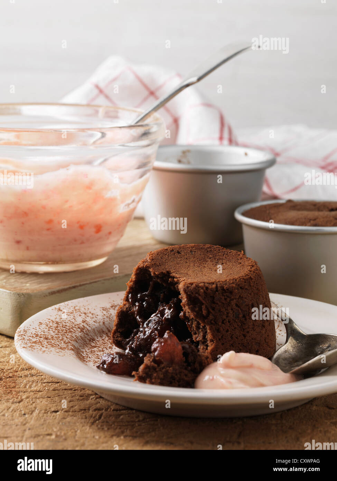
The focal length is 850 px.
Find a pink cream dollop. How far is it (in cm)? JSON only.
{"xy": [242, 372], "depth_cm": 36.5}
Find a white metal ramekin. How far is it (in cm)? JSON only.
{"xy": [202, 192], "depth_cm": 54.3}
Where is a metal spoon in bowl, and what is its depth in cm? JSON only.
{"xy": [190, 81], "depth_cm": 52.3}
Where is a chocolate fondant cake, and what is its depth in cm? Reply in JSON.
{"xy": [188, 314], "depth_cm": 39.3}
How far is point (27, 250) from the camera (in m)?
0.48
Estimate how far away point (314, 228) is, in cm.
46.7
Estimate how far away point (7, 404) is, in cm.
37.5
